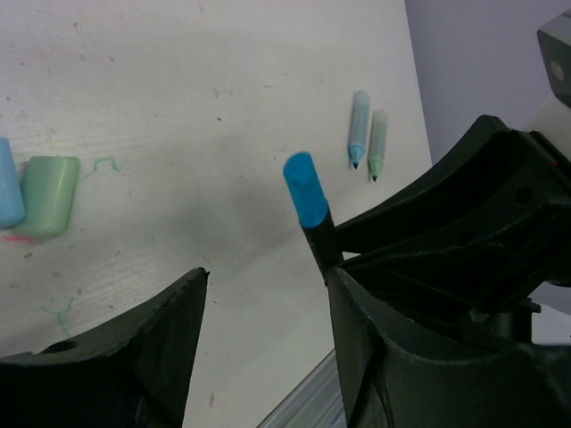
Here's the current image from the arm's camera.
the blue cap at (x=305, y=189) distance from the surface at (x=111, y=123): 0.131 metres.
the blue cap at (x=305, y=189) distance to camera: 0.171 metres.
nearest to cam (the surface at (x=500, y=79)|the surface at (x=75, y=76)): The surface at (x=75, y=76).
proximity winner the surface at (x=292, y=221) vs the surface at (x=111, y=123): The surface at (x=111, y=123).
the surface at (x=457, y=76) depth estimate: 0.602 metres.
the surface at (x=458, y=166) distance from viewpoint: 0.189 metres.
